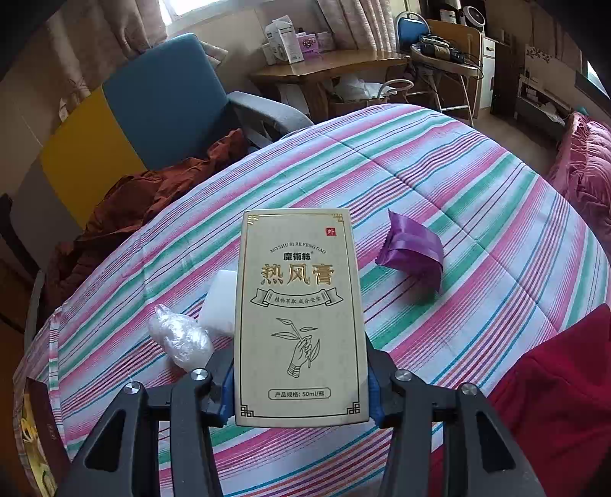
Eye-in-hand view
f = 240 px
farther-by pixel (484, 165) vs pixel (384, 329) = 6.1 cm
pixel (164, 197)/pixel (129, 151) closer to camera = pixel (164, 197)
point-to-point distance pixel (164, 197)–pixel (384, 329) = 43.6 cm
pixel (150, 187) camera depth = 40.2 cm
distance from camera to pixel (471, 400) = 5.6 cm
